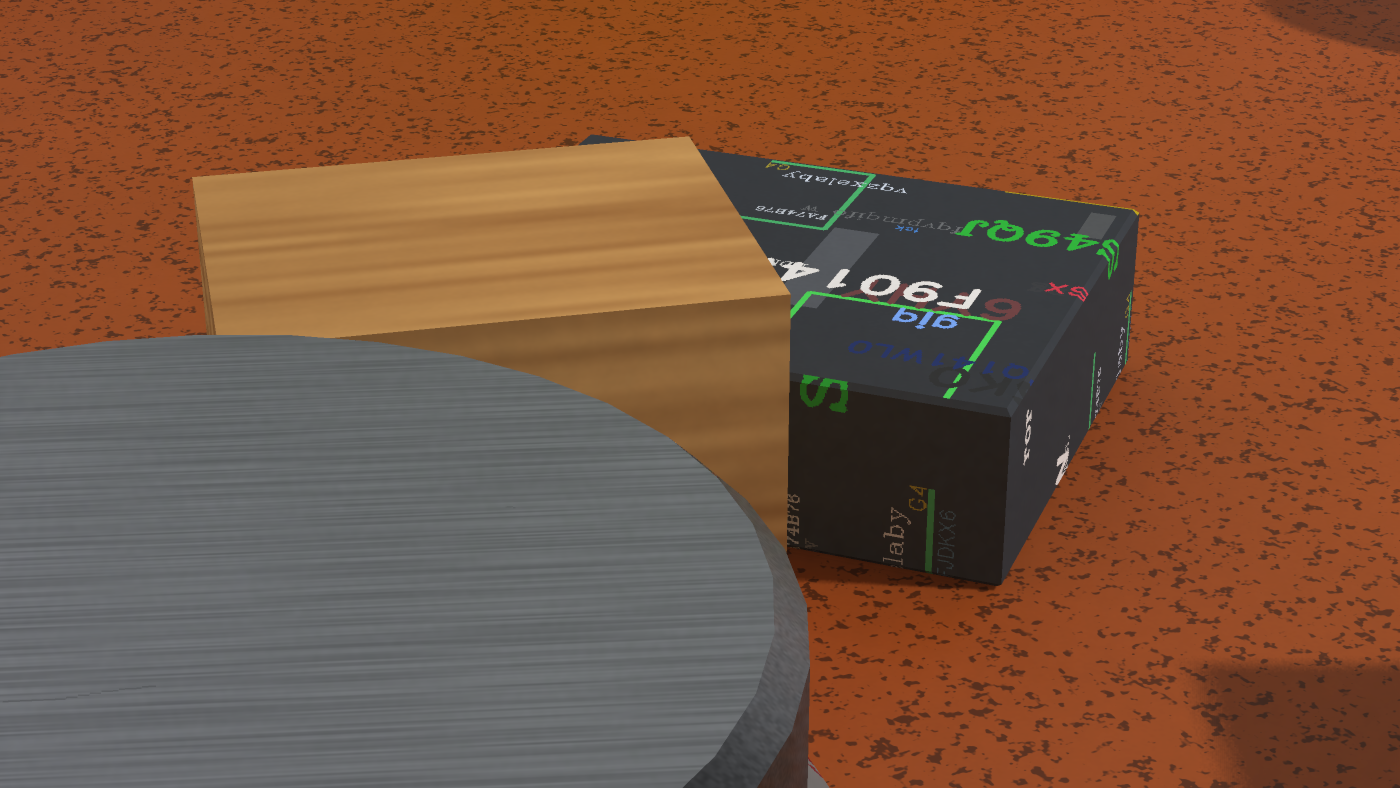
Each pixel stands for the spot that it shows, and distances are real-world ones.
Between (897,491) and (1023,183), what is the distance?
14.1 cm

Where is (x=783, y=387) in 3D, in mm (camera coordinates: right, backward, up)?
(9, -276, 1)

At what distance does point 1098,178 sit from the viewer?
0.47 m

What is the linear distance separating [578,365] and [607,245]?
0.02m

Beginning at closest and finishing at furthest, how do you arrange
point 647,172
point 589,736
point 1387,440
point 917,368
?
point 589,736
point 647,172
point 917,368
point 1387,440

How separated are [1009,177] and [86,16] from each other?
20.6cm

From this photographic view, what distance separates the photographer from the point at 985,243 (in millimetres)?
373

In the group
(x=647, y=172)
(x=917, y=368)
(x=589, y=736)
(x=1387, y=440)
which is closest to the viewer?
(x=589, y=736)

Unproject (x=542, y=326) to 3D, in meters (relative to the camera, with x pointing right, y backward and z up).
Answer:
(-0.016, -0.267, 0.007)

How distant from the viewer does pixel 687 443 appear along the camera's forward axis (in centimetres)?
27.7

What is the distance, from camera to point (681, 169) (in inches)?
11.96

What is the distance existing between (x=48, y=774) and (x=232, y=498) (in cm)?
3.0

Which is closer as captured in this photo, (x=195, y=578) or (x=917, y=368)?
(x=195, y=578)

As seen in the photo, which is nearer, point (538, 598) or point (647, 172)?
point (538, 598)

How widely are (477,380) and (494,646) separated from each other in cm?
3.4

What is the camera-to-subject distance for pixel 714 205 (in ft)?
0.96

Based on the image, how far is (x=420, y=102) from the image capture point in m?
0.50

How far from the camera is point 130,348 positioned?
0.584ft

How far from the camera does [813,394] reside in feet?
1.09

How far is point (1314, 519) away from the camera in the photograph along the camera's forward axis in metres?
0.35

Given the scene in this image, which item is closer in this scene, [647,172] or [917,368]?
[647,172]

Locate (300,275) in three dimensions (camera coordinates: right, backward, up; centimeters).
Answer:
(-4.2, -27.6, 1.3)
